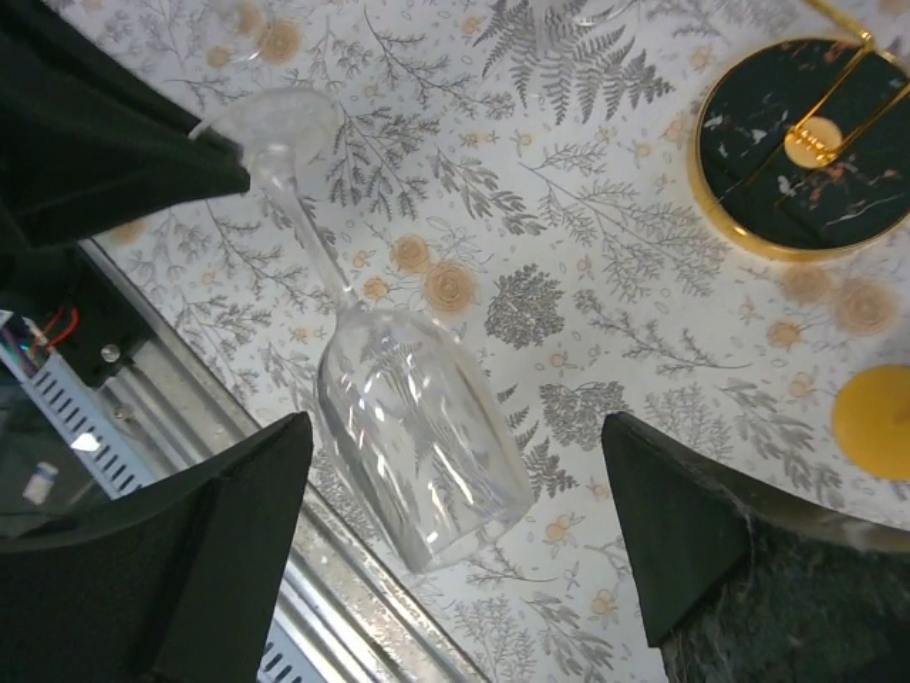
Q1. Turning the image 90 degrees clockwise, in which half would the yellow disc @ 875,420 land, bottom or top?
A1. Bottom

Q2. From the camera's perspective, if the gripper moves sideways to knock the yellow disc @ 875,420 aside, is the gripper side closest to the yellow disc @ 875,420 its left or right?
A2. Right

